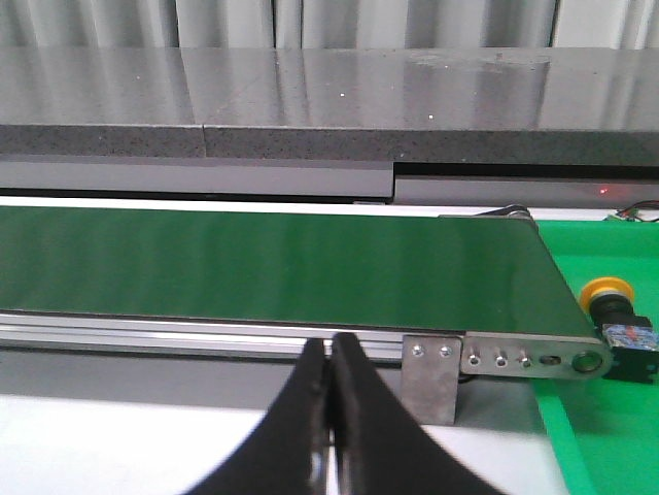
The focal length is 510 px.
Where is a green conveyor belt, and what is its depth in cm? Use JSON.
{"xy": [269, 268], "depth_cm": 35.3}
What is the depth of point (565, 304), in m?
0.31
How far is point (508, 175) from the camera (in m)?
0.60
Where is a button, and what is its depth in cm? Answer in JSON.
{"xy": [613, 310], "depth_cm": 36.8}
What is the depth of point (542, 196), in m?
0.60
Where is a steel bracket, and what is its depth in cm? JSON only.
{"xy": [431, 387], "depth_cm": 30.6}
